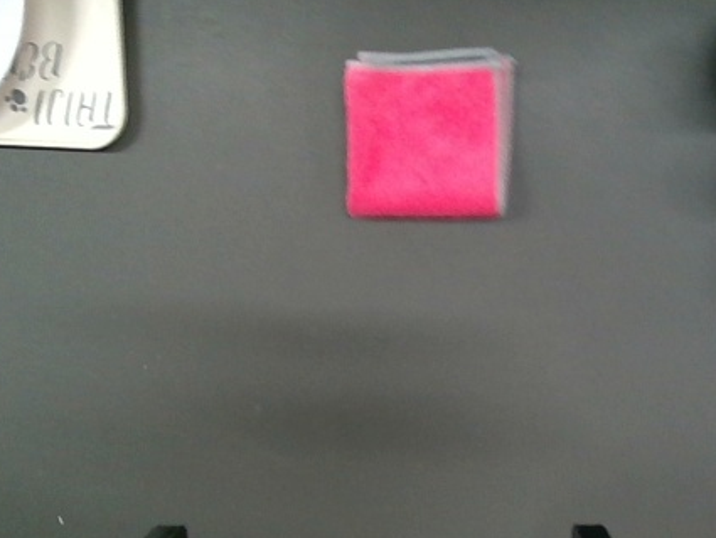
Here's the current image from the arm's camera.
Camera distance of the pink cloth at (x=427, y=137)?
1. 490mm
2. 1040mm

1. 490mm

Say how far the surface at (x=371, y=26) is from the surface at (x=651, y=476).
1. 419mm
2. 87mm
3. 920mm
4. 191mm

1. 419mm

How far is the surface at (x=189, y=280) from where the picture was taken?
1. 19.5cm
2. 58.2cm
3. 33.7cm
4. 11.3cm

2. 58.2cm

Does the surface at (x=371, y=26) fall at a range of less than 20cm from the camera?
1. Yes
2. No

2. No

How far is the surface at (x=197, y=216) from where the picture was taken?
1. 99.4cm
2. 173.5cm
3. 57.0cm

3. 57.0cm

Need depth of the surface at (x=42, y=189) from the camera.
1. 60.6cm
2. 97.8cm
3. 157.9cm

1. 60.6cm

